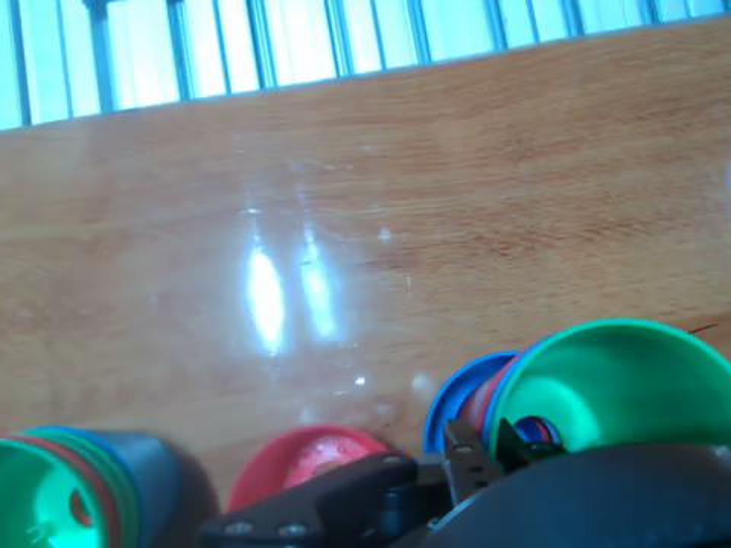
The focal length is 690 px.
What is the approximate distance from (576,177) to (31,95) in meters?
0.31

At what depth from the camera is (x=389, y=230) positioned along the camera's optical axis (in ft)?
1.25

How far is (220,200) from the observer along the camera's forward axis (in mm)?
383

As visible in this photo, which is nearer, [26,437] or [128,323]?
[26,437]

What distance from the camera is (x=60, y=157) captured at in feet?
1.27

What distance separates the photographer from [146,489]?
28.2 centimetres

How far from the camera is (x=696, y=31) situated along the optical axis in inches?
15.70

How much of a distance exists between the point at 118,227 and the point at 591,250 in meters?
0.26

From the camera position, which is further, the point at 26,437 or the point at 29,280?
the point at 29,280

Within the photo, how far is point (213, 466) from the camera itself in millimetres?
364

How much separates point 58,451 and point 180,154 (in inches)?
7.81

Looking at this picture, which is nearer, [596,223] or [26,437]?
[26,437]

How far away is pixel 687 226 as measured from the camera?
38.3 cm

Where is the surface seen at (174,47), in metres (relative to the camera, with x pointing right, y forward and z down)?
(-0.110, 0.397, -0.130)

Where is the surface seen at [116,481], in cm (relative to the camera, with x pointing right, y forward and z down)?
(-9.2, 25.4, 7.7)

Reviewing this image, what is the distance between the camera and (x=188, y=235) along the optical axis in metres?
0.38

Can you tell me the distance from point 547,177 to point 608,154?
0.121 ft

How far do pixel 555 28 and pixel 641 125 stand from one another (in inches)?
2.96

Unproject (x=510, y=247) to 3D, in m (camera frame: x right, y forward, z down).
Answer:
(0.080, 0.381, -0.015)

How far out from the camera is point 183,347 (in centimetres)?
37.2

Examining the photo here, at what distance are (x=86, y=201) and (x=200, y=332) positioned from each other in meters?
0.10
